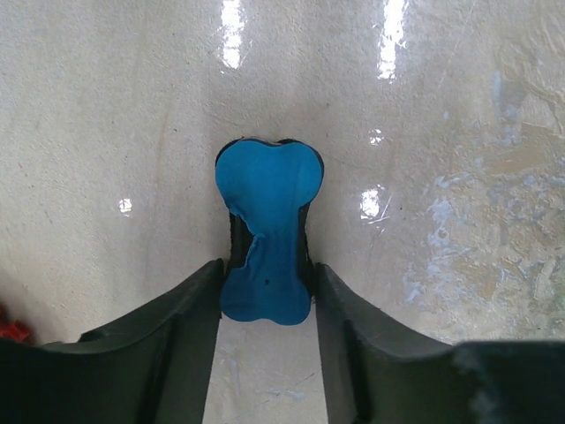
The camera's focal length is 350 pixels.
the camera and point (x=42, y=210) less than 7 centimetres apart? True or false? false
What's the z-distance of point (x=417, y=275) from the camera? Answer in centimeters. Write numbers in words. fifteen centimetres
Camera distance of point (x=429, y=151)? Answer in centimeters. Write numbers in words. thirteen centimetres
